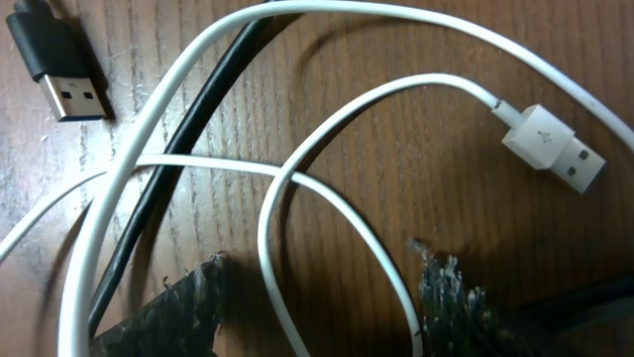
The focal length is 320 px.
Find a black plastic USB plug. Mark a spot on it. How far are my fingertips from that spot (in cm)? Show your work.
Where the fingertips would meet: pixel (313, 295), depth ~ 9.5 cm
Black plastic USB plug: pixel (59, 73), depth ~ 8.9 cm
Forward = object depth - fingertip depth = 8.9 - 9.5 = -0.6 cm
Right of the fingertips ~ -7.1 cm
Down from the fingertips ~ -6.4 cm
Total distance = sqrt(forward**2 + right**2 + down**2) = sqrt((-0.6)**2 + (-7.1)**2 + (-6.4)**2) = 9.6 cm
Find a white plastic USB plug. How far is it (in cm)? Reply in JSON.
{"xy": [552, 149], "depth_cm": 9.0}
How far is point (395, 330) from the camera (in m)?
0.098
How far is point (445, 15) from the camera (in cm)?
9.2
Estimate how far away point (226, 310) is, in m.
0.099
